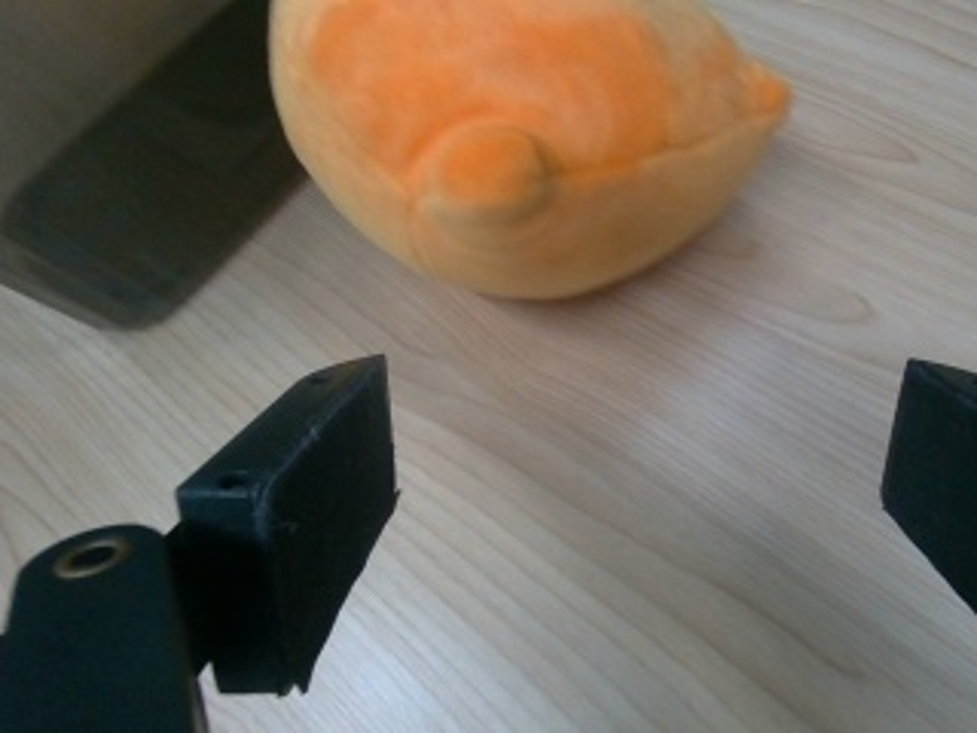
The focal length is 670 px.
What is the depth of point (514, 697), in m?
0.177
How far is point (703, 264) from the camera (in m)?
0.225
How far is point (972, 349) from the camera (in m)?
0.197
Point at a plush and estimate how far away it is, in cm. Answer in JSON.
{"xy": [532, 135], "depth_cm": 14.7}
